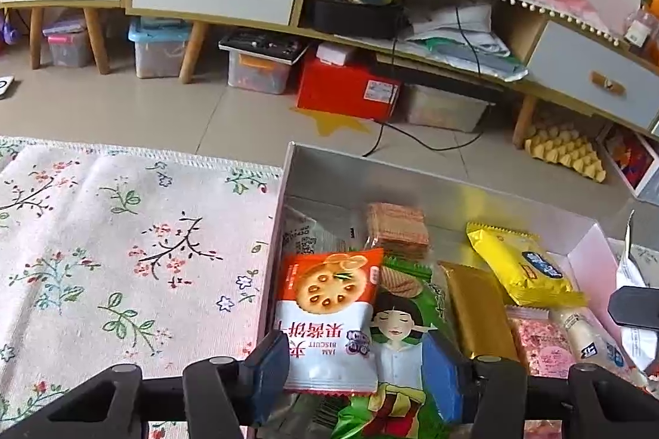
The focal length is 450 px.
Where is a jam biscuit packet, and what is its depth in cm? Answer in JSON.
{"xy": [328, 293], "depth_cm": 19.9}
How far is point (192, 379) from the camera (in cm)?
9.1
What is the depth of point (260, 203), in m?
0.293
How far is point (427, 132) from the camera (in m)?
1.063
